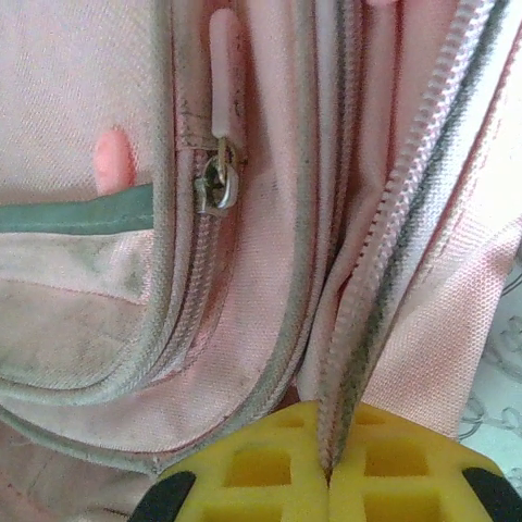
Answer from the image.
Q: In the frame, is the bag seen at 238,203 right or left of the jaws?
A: Left
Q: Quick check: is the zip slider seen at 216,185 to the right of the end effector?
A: No
